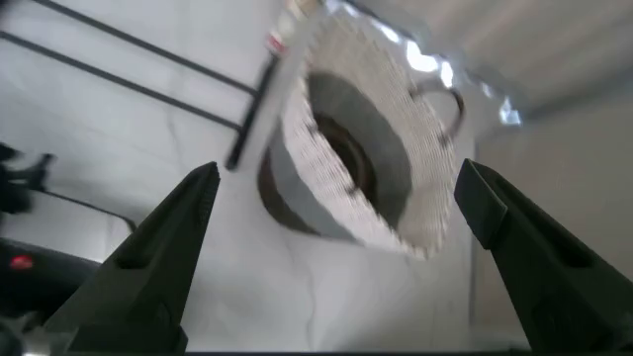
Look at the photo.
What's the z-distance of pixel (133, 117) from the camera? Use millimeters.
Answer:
905
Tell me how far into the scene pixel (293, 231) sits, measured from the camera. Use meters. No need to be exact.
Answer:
1.00
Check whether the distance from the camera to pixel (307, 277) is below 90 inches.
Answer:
yes
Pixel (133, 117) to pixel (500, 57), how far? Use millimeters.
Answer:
1434
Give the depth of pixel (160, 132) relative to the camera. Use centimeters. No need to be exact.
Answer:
92
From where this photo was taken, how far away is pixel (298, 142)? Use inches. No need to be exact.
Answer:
25
